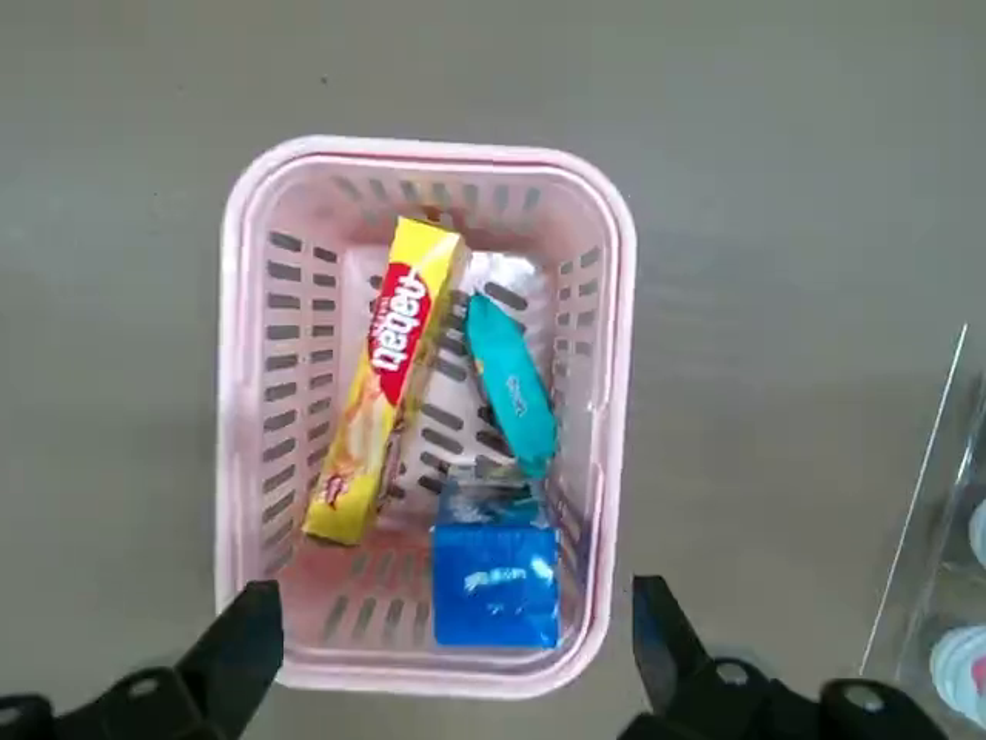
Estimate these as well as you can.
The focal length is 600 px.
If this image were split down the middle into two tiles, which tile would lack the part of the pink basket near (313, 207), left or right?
Right
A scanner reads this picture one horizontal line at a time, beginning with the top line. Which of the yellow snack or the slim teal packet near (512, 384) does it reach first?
The yellow snack
